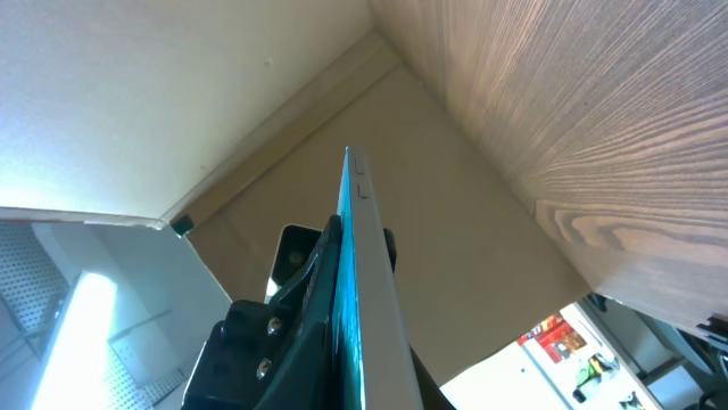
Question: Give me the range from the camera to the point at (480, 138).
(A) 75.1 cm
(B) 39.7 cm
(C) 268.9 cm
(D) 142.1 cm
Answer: (A) 75.1 cm

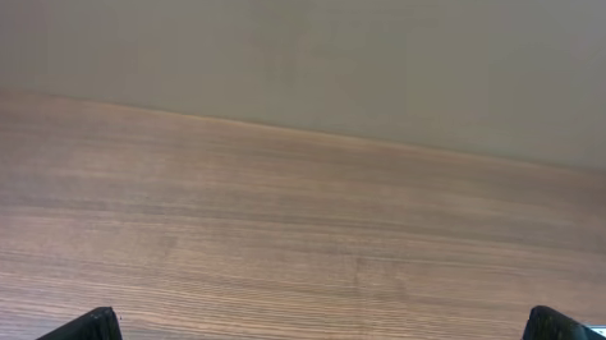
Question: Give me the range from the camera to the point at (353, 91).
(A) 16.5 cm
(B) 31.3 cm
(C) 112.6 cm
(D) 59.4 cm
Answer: (D) 59.4 cm

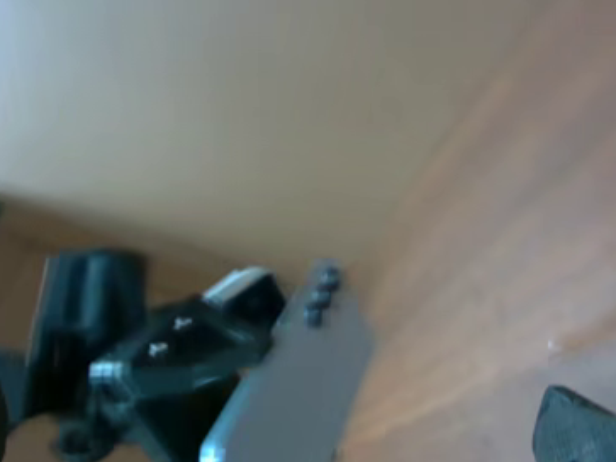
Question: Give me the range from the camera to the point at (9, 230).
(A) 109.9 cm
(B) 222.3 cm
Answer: (A) 109.9 cm

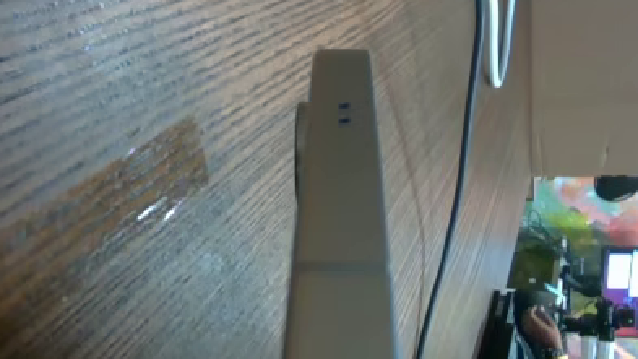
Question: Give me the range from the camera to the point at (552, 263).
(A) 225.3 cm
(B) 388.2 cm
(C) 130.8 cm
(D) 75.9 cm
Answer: (A) 225.3 cm

